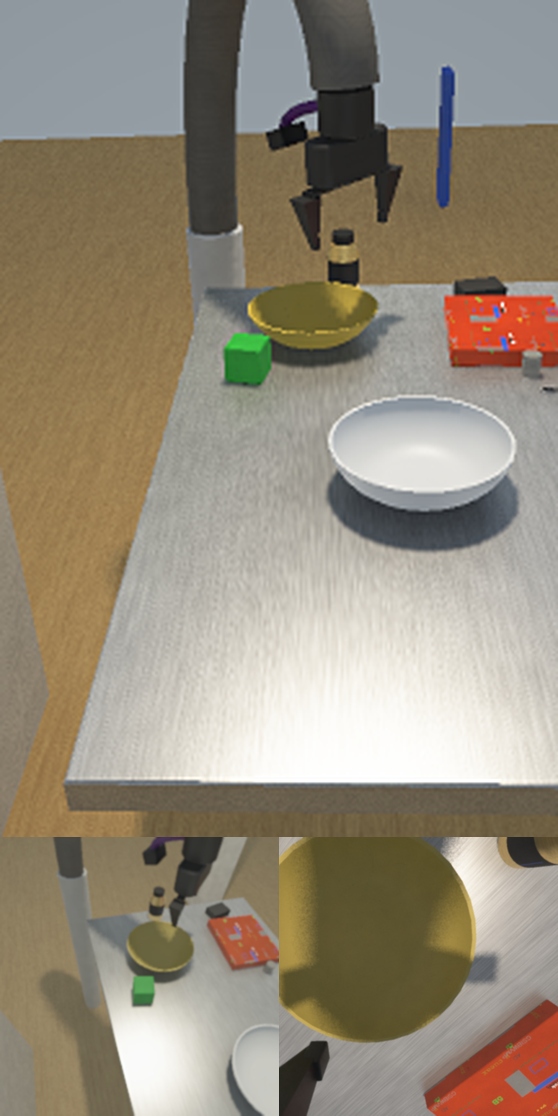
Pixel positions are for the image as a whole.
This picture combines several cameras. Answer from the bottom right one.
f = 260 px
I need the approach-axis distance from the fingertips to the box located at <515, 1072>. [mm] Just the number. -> 110
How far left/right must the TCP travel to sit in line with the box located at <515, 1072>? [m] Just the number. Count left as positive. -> -0.098
